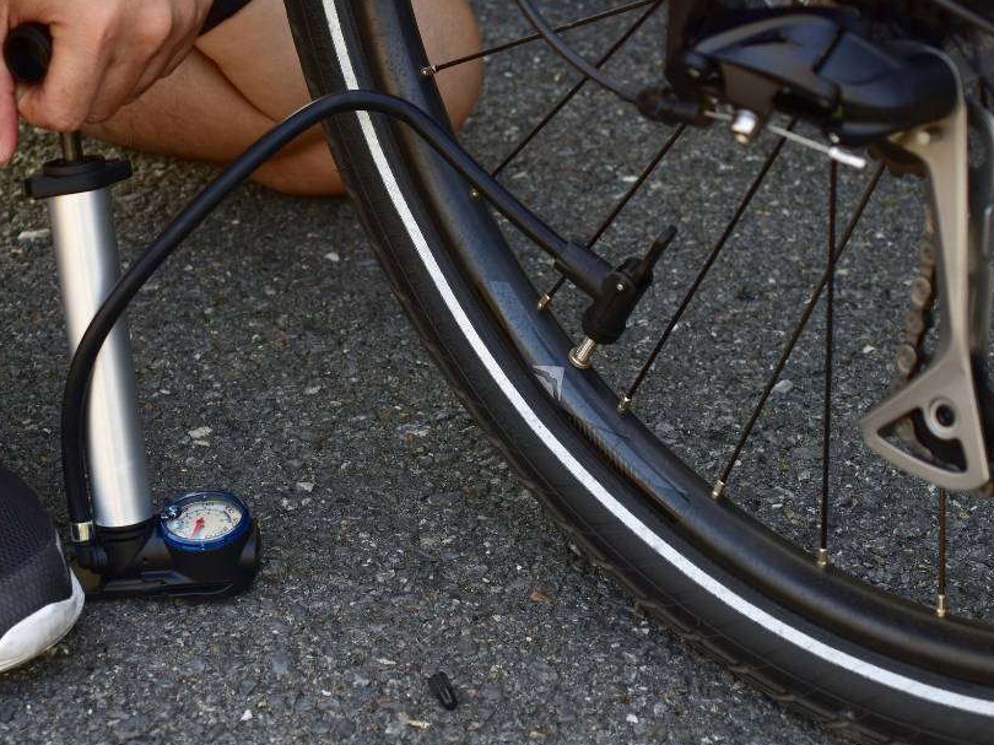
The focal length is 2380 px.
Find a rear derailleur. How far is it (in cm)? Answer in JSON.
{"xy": [884, 124], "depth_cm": 83.5}
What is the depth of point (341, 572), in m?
1.094
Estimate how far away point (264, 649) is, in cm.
104.8
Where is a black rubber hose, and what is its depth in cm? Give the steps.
Position in the image: (211, 200)
Edge pixels: (65, 390), (441, 130)
Apparent size = sqrt((441 - 65)^2 + (390 - 130)^2) = 457 px
True size: about 19.2 cm
Depth = focal length * true size / apparent size = 2380 * 19.2 / 457 = 100.0 cm
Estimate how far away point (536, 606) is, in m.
1.075
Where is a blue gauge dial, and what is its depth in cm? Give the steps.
Position in the image: (204, 521)
Edge pixels: (157, 525), (249, 513)
Apparent size = sqrt((249 - 157)^2 + (525 - 513)^2) = 93 px
True size: about 4.1 cm
Depth = focal length * true size / apparent size = 2380 * 4.1 / 93 = 104.9 cm
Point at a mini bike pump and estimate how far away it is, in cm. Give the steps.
Position in the image: (111, 398)
Edge pixels: (22, 27), (172, 597)
Apparent size = sqrt((172 - 22)^2 + (597 - 27)^2) = 589 px
True size: about 25.8 cm
Depth = focal length * true size / apparent size = 2380 * 25.8 / 589 = 104.3 cm
